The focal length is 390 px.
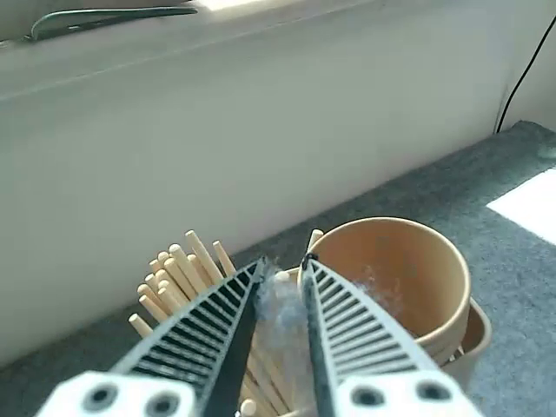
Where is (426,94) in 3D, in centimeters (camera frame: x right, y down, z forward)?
(19.1, -14.5, 50.1)

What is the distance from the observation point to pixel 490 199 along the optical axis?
0.49 metres

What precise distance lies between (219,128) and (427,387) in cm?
33.9

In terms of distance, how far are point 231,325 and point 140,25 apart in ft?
0.82

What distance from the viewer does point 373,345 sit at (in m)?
0.09

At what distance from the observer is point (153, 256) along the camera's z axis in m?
0.42

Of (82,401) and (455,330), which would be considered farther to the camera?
(455,330)

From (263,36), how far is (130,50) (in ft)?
0.41

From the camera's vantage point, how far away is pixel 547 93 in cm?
61.9

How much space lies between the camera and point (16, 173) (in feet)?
1.03

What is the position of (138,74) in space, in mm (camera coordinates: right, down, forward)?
(-113, -109, 321)

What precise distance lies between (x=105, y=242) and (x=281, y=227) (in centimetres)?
20.4

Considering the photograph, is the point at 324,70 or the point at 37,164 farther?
the point at 324,70

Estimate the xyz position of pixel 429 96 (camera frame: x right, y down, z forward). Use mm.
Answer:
(196, -143, 507)

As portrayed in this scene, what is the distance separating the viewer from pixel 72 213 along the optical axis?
1.163ft

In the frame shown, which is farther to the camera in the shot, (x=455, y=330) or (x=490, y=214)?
(x=490, y=214)

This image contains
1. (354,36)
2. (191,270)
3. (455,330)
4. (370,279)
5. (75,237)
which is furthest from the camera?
(354,36)

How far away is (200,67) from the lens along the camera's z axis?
0.34m

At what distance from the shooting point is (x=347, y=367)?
8.5cm

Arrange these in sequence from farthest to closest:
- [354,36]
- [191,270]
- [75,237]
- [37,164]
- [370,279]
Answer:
1. [354,36]
2. [75,237]
3. [37,164]
4. [370,279]
5. [191,270]

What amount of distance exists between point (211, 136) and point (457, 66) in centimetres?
33.6

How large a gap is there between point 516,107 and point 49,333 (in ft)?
2.27

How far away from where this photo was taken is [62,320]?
0.40 m
